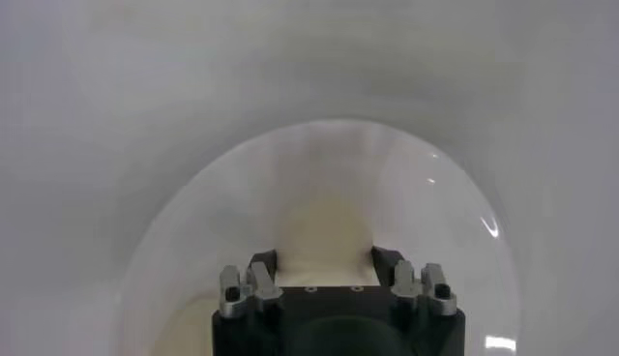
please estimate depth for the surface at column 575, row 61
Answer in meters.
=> 0.312 m
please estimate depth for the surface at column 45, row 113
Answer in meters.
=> 0.208 m
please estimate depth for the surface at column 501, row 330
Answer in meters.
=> 0.272 m
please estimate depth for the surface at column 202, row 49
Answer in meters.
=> 0.231 m
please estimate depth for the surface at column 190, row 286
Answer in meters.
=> 0.221 m
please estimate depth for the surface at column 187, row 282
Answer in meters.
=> 0.220 m
